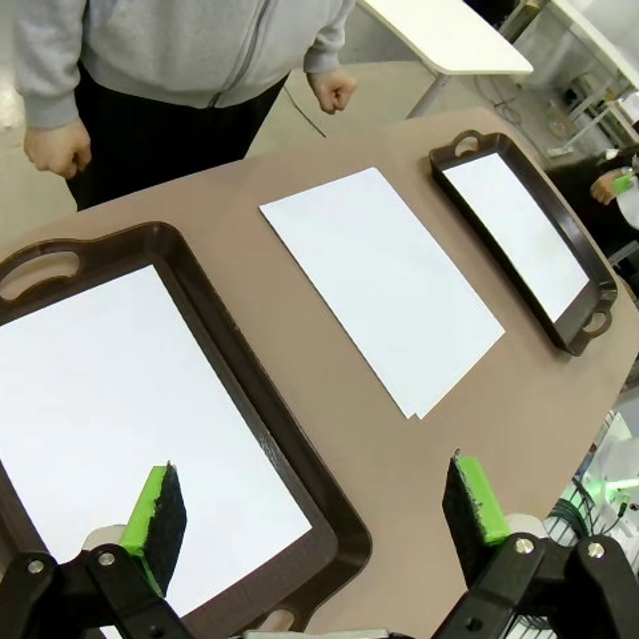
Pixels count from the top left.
(1) real length of the white rectangular sheet seen at 396,292, in centimeters?
Solution: around 30.0 cm
(2) what depth is the white rectangular sheet seen at 396,292 at
[centimeters]
Solution: 57.7 cm or so.
